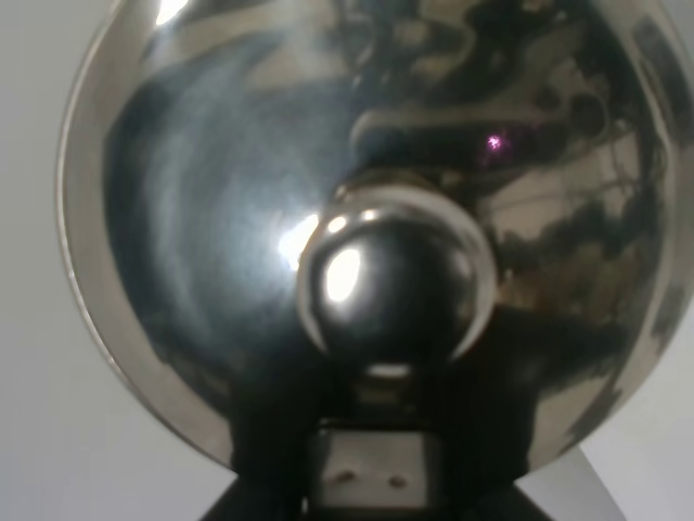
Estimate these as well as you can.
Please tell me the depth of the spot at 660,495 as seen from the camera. Approximately 34 centimetres.
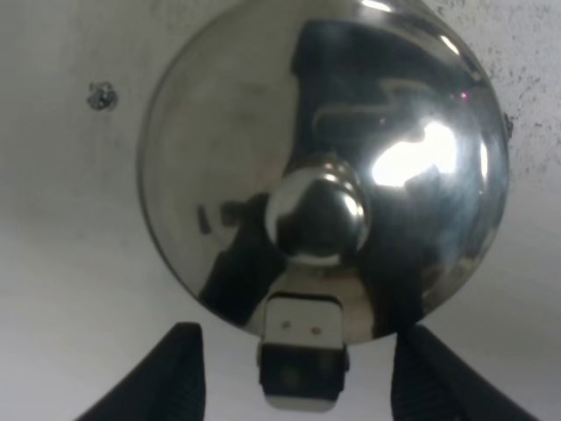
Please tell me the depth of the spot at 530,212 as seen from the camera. Approximately 21 centimetres.
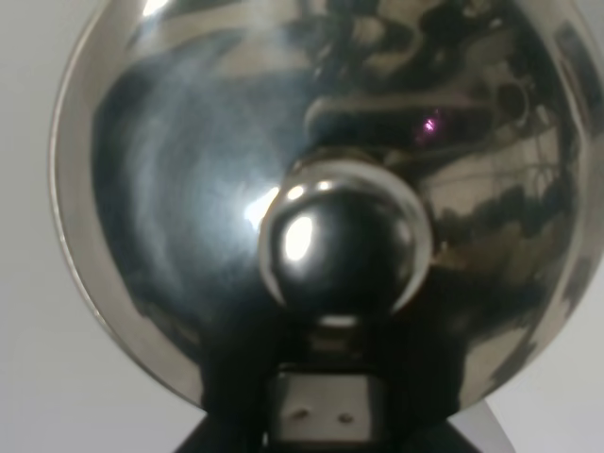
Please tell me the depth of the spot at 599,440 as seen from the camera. Approximately 31 centimetres.
